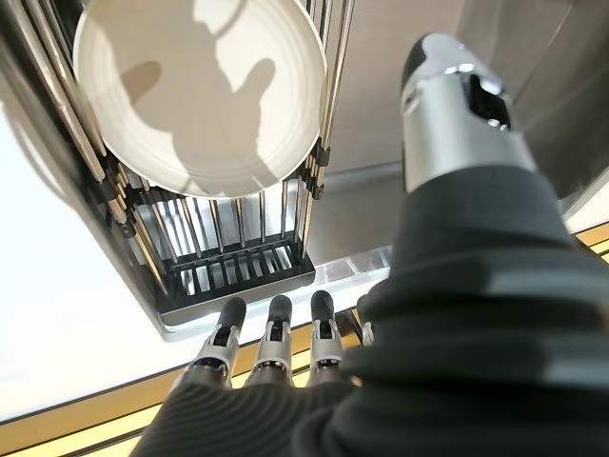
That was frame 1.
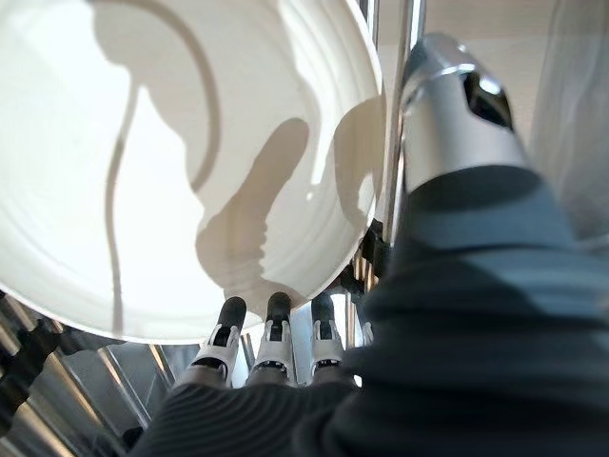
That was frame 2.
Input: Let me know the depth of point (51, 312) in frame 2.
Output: About 14.6 cm.
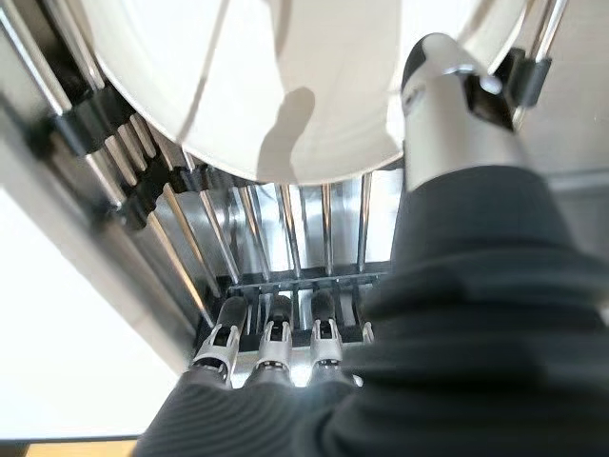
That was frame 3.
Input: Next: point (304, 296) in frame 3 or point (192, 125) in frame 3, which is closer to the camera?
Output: Point (192, 125) in frame 3.
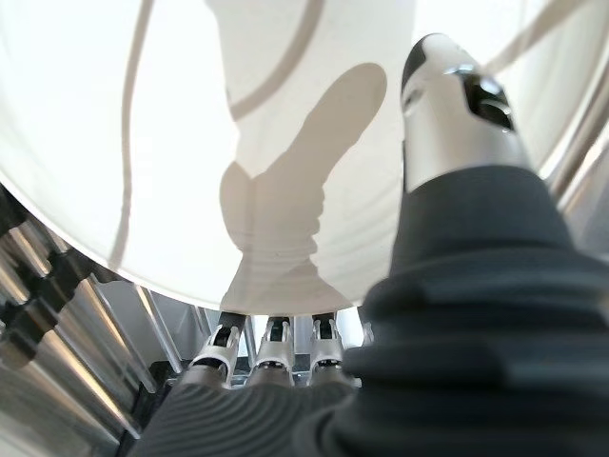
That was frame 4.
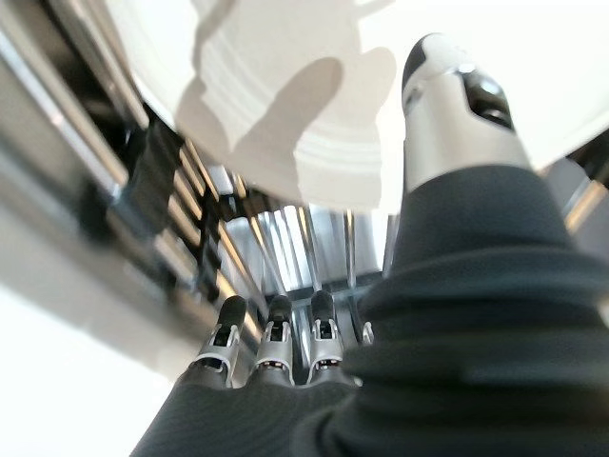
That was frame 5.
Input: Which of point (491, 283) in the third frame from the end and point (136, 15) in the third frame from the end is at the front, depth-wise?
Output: Point (491, 283) in the third frame from the end.
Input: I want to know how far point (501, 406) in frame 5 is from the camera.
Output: About 4.1 cm.
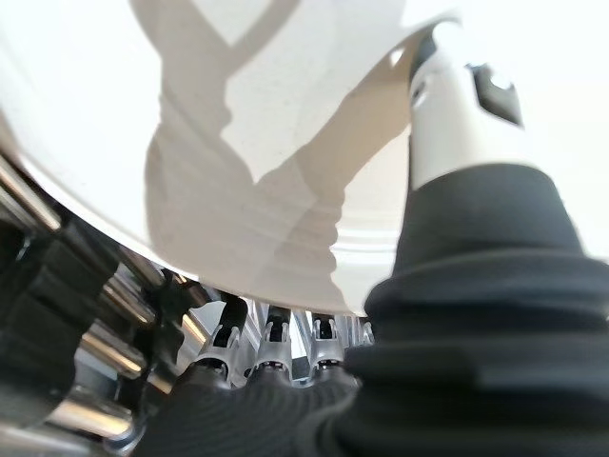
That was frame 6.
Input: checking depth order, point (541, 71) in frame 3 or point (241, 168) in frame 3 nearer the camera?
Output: Point (541, 71) in frame 3.
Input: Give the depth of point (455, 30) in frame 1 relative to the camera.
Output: About 51.0 cm.
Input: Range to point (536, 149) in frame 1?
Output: About 61.7 cm.
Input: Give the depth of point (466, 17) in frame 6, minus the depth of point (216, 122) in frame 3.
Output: -8.7 cm.
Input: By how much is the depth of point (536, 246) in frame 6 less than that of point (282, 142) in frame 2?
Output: 9.6 cm.
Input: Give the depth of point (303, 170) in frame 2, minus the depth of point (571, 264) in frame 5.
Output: 10.3 cm.
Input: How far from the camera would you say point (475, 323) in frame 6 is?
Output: About 4.4 cm.
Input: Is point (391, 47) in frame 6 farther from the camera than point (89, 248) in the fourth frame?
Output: Nope.
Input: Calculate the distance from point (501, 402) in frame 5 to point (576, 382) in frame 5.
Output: About 1.0 cm.
